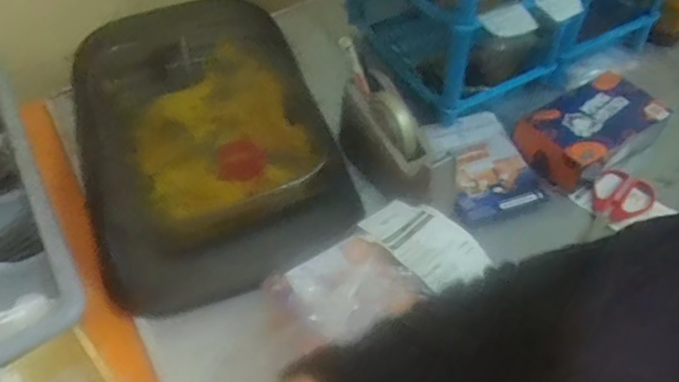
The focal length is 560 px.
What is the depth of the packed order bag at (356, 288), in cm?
53.7
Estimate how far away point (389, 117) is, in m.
0.660
